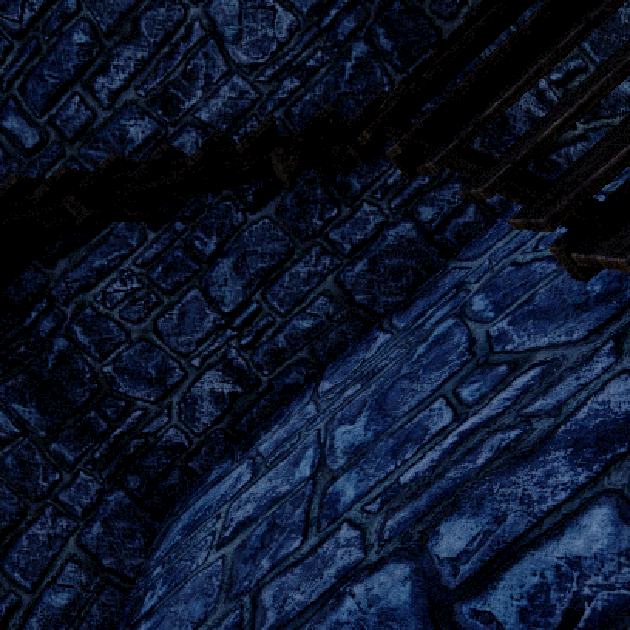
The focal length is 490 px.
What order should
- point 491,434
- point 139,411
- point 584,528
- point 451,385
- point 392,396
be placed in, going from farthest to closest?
point 139,411, point 392,396, point 451,385, point 491,434, point 584,528

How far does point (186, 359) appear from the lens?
19.0 feet

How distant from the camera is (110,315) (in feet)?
18.6

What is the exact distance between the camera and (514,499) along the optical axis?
218 cm

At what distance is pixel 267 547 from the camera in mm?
3425

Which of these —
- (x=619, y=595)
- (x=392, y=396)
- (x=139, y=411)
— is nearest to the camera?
(x=619, y=595)

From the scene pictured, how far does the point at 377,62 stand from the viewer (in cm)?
529

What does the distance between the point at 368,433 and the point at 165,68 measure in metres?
4.29

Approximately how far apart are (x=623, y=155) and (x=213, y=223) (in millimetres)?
4271

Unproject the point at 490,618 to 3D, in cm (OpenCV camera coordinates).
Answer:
(63, 110, 181)

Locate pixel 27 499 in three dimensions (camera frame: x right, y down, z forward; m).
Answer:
(-2.70, 1.73, 4.47)

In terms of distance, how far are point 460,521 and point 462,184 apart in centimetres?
415

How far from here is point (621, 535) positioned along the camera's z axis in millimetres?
1718

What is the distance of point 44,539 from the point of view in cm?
431

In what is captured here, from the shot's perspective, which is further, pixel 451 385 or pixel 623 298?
pixel 451 385

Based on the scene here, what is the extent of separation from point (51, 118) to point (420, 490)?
526 centimetres

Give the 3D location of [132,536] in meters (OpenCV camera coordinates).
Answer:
(-1.99, 2.40, 5.23)

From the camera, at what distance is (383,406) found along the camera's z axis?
388cm

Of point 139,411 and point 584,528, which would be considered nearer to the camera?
point 584,528

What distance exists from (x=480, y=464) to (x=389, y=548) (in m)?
0.63

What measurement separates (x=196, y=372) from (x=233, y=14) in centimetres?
392

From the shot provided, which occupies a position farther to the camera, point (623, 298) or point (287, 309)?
point (287, 309)

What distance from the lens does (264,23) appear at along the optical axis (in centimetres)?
517
